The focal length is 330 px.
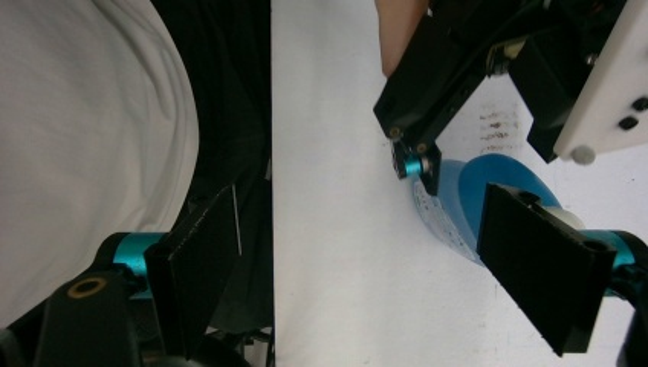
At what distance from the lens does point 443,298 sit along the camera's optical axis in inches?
14.03

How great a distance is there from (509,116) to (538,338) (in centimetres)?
23.8

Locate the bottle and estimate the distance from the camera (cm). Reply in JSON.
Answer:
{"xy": [466, 199], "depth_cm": 20.6}

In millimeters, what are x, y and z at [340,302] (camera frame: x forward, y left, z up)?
(363, -18, -130)

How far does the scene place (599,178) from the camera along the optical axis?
347 millimetres

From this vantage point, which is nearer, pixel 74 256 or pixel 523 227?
pixel 523 227

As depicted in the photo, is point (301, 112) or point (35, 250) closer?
point (35, 250)

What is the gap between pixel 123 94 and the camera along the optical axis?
25.9cm

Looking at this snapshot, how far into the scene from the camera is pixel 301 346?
36.6 cm

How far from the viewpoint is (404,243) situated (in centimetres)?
35.9

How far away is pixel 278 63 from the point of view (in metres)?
0.37

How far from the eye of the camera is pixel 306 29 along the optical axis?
14.34 inches

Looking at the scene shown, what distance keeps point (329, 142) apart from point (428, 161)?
182 millimetres

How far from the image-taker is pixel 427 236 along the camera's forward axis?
14.07 inches

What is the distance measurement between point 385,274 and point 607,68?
0.30m

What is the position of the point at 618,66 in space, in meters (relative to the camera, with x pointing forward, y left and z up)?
(0.091, -0.081, 0.032)

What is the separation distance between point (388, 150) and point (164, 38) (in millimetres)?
258

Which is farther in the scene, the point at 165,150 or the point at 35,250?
the point at 165,150
